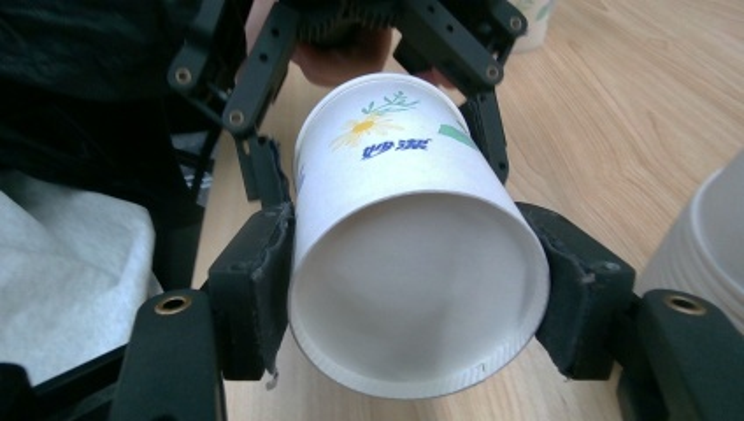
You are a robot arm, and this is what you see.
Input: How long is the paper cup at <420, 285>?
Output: 8.0 centimetres.
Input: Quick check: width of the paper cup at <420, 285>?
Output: 4.7 centimetres.
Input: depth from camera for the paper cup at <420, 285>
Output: 7.6 centimetres.
